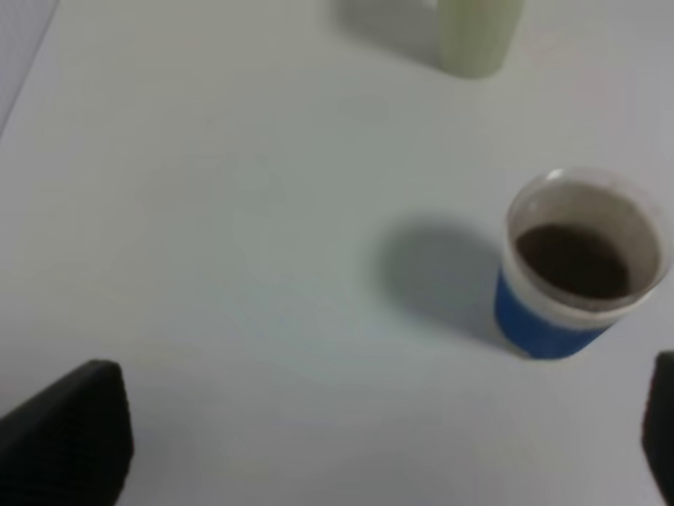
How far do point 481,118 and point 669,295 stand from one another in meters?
0.147

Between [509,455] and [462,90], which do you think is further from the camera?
[462,90]

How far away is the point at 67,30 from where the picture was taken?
0.459 m

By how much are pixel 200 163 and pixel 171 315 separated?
0.102 metres

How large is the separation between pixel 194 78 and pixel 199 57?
2.1 cm

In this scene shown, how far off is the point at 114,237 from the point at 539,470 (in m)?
0.243

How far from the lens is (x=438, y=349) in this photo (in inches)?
12.03

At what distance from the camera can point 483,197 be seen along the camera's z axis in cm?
35.7

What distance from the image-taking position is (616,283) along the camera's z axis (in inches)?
10.43

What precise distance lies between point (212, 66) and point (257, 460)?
26.6cm

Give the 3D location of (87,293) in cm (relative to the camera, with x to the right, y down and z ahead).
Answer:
(-12.8, 2.3, 33.2)

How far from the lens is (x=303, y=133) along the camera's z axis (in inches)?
15.42

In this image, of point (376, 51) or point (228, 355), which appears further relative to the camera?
point (376, 51)

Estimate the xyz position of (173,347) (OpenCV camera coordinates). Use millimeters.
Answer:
(-79, 48, 313)

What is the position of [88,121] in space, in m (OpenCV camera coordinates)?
(-0.155, -0.080, 0.405)

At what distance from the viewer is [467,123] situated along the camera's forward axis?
1.279 feet

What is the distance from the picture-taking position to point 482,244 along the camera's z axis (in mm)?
339

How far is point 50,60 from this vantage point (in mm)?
441

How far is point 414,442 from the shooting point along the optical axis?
0.280m

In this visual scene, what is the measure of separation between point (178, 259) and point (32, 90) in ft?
0.587
